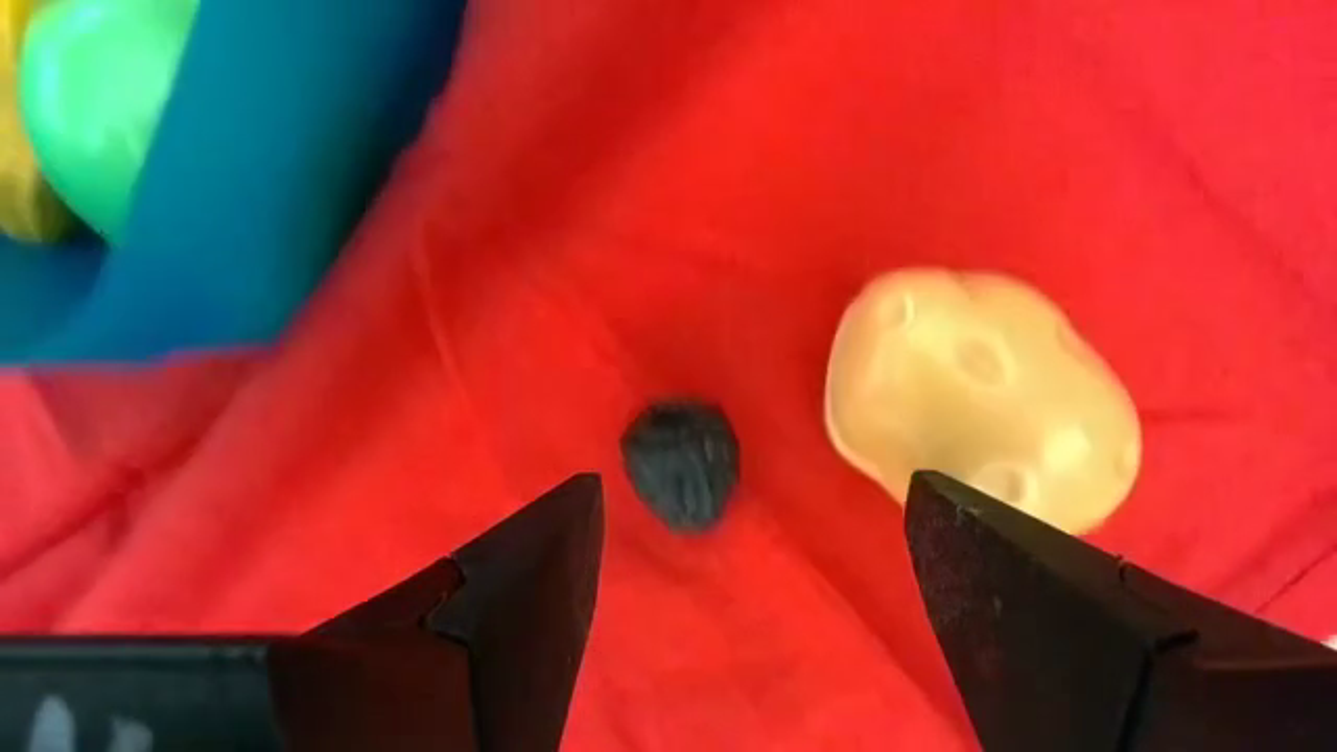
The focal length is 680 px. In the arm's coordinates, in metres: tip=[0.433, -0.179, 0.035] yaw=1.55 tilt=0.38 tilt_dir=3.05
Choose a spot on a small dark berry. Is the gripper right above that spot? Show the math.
Small dark berry: pixel (684, 460)
Where the gripper would land: (720, 481)
Gap right in the image ~ -0.008 m
Gap up in the image ~ 0.004 m
Image right, in the arm's axes = (cos(yaw), sin(yaw)) = (cos(1.55), sin(1.55)) = (0.021, 1.000)
Image up, in the arm's axes = (-sin(yaw), cos(yaw)) = (-1.000, 0.021)
Move = gap right * image right + gap up * image up = -0.008 * (0.021, 1.000) + 0.004 * (-1.000, 0.021) = (-0.004, -0.008) m
New position = tip + move = (0.433, -0.179) + (-0.004, -0.008) = (0.429, -0.187) m
Length of the move = sqrt((-0.004)**2 + (-0.008)**2) = 0.009 m
Lined up (within 0.02 m)? 0.009 < 0.02, so yes
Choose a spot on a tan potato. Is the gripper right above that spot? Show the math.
Tan potato: pixel (982, 397)
Where the gripper would land: (720, 481)
Gap right in the image ~ 0.043 m
Gap up in the image ~ 0.017 m
Image right, in the arm's axes = (cos(yaw), sin(yaw)) = (cos(1.55), sin(1.55)) = (0.021, 1.000)
Image up, in the arm's axes = (-sin(yaw), cos(yaw)) = (-1.000, 0.021)
Move = gap right * image right + gap up * image up = 0.043 * (0.021, 1.000) + 0.017 * (-1.000, 0.021) = (-0.016, 0.043) m
New position = tip + move = (0.433, -0.179) + (-0.016, 0.043) = (0.417, -0.136) m
Length of the move = sqrt((-0.016)**2 + 0.043**2) = 0.046 m
Lined up (within 0.02 m)? 0.046 >= 0.02, so no
